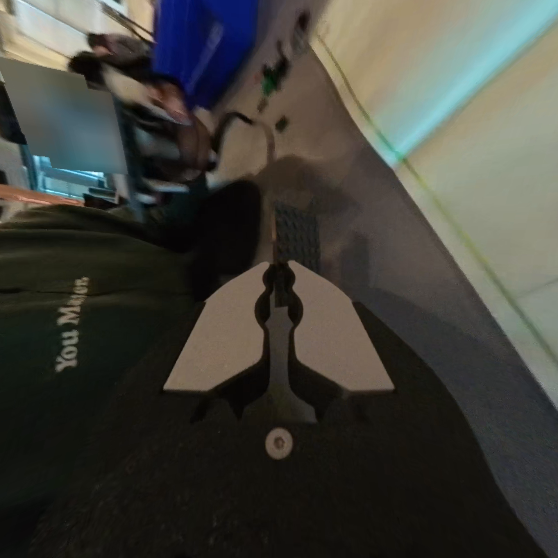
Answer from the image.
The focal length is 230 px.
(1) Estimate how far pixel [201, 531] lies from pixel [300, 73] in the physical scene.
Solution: My estimate is 33.1 cm.
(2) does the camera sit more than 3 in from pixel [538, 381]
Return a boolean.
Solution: true
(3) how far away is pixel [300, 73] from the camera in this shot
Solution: That's 24.5 cm.
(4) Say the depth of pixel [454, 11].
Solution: 11.9 cm, roughly.
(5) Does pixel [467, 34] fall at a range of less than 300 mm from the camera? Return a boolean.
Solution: true
